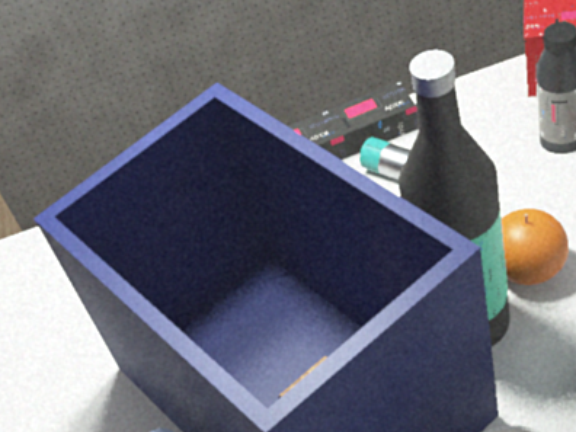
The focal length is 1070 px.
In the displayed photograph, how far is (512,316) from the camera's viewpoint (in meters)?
0.975

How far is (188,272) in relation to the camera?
39.65 inches

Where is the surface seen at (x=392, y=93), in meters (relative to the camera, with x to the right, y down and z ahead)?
(0.110, -0.129, 1.156)

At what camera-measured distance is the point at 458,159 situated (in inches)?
31.80

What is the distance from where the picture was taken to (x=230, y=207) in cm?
100.3

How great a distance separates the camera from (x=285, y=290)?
3.429 ft

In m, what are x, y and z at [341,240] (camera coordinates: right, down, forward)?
(0.044, 0.021, 0.904)

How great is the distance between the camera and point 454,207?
0.821 meters

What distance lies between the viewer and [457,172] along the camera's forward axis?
81.1 centimetres

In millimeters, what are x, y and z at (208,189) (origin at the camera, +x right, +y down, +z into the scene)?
(-72, -24, 972)

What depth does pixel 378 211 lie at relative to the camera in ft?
2.661

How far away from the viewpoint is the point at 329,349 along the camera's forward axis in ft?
3.238
